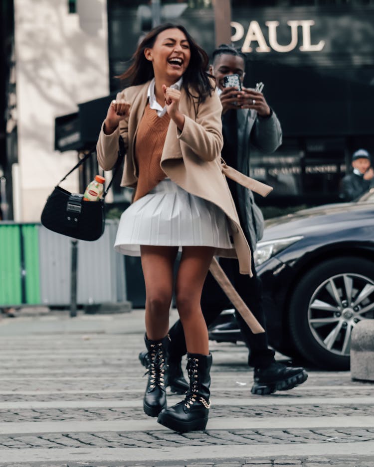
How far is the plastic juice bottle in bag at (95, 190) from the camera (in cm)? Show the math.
Endpoints: (95, 175), (95, 201)
Physical size ≈ 11.7 cm
Size in the image = 201 - 175 = 26 px
Focal length ≈ 1480 px
Depth = focal length · physical size / size in the image = 1480 · 11.7 / 26 = 666.0 cm
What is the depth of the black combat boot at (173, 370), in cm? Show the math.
Endpoints: (142, 351), (186, 391)
Physical size ≈ 31.2 cm
Size in the image = √((186 - 142)² + (391 - 351)²) = 59 px
Depth = focal length · physical size / size in the image = 1480 · 31.2 / 59 = 782.6 cm
